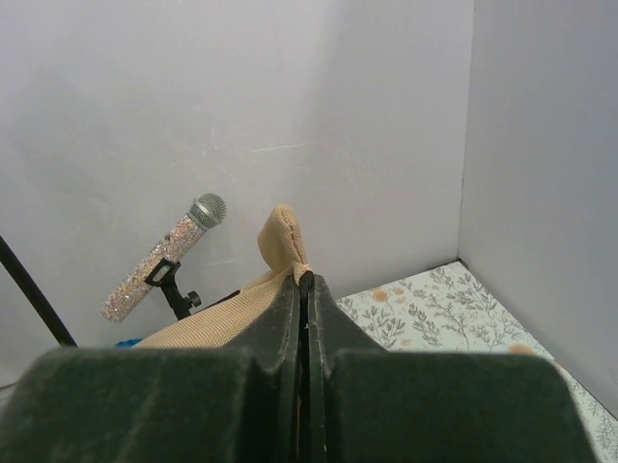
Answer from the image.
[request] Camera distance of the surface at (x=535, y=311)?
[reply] 615 mm.
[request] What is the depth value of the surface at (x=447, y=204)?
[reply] 733 mm.
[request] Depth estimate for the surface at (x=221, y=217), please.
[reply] 549 mm.
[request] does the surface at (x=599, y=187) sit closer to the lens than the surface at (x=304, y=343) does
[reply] No.
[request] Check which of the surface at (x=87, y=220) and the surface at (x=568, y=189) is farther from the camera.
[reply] The surface at (x=87, y=220).
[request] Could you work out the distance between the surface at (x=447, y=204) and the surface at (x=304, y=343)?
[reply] 705 mm.
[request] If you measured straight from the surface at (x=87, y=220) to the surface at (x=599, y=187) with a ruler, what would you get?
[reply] 705 mm.
